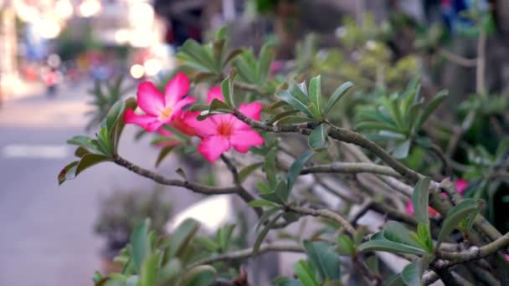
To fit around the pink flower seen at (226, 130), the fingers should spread 6.1 cm.
